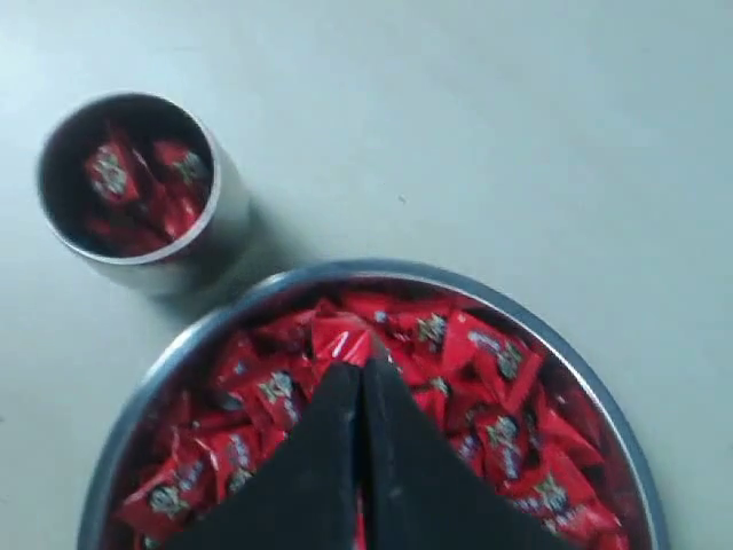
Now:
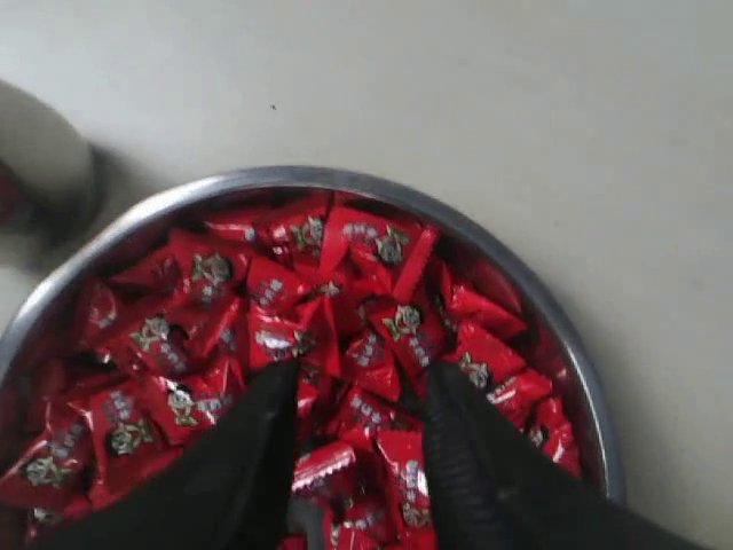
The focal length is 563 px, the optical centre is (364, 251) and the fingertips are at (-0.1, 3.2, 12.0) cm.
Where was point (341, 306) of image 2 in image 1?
[452, 405]
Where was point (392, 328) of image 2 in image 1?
[492, 435]
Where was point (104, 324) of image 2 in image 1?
[239, 370]
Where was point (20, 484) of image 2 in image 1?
[143, 507]
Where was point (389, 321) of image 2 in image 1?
[491, 429]
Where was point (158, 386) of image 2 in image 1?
[281, 440]
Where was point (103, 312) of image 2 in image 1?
[240, 358]
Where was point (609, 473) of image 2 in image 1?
out of view
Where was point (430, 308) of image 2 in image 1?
[521, 423]
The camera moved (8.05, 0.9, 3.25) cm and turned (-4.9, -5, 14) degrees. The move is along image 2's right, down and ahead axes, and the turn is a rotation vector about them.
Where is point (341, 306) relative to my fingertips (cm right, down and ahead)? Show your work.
Match in image 1: (452, 405)
Lens distortion: small
Corrected for the turn = (452, 405) rotated by (4.9, 5, -14) degrees = (530, 326)
Disparity in x = 530 - 341 = 189 px
Pixels from centre = 530 - 364 = 166 px
Depth = (focal length × move right - pixels from centre × move ahead) / disparity = (563 × 8.05 - 166 × 3.25) / 189 = (4532.15 - 539.5) / 189 = 3992.65 / 189 = 21.1 cm
Right of the camera = (x - centre x) × depth / focal length = (341 - 364) × 21.1 / 563 = -0.9 cm
Down from the camera = (y - centre y) × depth / focal length = (306 - 251) × 21.1 / 563 = 2.1 cm
From the fingertips = (right, down, depth) - fingertips = (-0.9, 2.1, 21.1) - (-0.1, 3.2, 12.0) = (-0.8, -1.1, 9.1) cm
If I closed now, would that point be between the fingertips? no
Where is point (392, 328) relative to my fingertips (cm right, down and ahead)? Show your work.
Match in image 1: (492, 435)
Lens distortion: small
Corrected for the turn = (492, 435) rotated by (4.9, 5, -14) degrees = (577, 345)
Disparity in x = 577 - 392 = 185 px
Pixels from centre = 577 - 364 = 213 px
Depth = (focal length × move right - pixels from centre × move ahead) / disparity = (563 × 8.05 - 213 × 3.25) / 185 = (4532.15 - 692.25) / 185 = 3839.9 / 185 = 20.8 cm
Right of the camera = (x - centre x) × depth / focal length = (392 - 364) × 20.8 / 563 = 1.0 cm
Down from the camera = (y - centre y) × depth / focal length = (328 - 251) × 20.8 / 563 = 2.8 cm
From the fingertips = (right, down, depth) - fingertips = (1.0, 2.8, 20.8) - (-0.1, 3.2, 12.0) = (1.1, -0.4, 8.8) cm
If I closed now, would that point be between the fingertips? no
